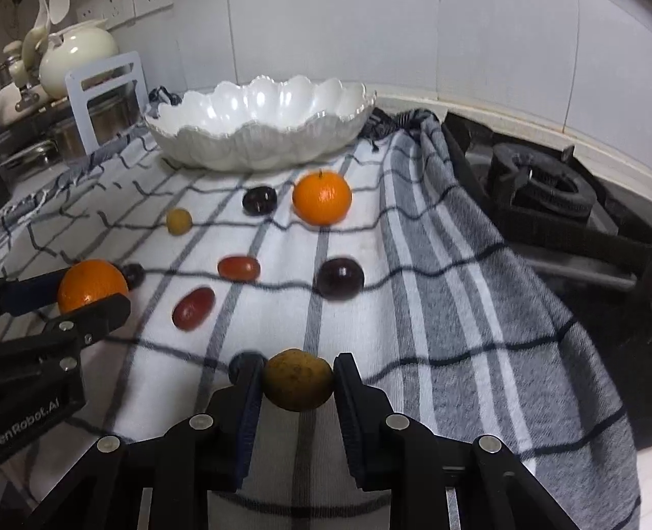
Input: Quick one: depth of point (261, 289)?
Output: Around 195 millimeters
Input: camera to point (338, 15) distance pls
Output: Around 372 millimeters
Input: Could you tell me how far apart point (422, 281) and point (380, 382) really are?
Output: Around 71 millimeters
